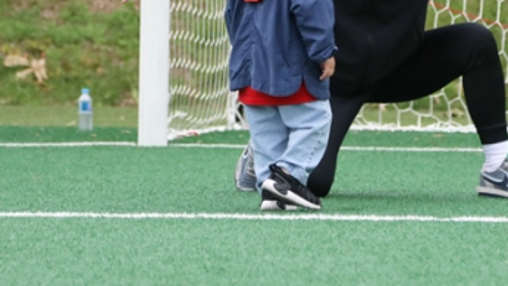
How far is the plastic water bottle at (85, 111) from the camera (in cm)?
1435.9
